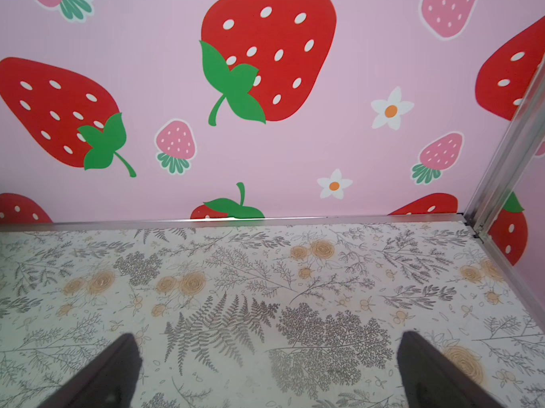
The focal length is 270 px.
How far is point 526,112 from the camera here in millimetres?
406

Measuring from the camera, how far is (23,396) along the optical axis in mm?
317

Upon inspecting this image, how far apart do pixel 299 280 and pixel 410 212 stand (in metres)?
0.280

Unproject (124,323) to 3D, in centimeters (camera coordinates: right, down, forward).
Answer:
(-20.7, 15.6, 37.7)

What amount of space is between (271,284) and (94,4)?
1.405ft

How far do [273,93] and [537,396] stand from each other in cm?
46.8

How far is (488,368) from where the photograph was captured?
1.063 ft

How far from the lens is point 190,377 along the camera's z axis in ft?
1.072

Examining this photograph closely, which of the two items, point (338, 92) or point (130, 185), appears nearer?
point (338, 92)

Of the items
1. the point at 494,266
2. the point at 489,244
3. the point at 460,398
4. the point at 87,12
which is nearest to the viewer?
the point at 460,398

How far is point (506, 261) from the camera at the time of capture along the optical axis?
0.445 m

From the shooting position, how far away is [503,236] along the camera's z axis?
486 mm

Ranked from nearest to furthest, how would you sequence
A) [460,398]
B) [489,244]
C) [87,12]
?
1. [460,398]
2. [87,12]
3. [489,244]

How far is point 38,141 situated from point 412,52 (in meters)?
0.606

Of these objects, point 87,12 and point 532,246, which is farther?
point 532,246

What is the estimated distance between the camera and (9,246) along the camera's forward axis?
1.604ft

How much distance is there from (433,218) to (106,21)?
0.607 meters

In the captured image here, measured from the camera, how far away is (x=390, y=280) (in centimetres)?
41.2

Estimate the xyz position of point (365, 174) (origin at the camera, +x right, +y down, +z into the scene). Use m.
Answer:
(0.167, -0.051, 0.489)

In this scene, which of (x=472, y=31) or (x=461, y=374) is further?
(x=472, y=31)

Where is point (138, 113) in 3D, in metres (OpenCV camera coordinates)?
(-0.214, -0.136, 0.424)

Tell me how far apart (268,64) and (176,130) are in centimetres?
18.2

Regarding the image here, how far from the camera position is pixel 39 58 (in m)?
0.373
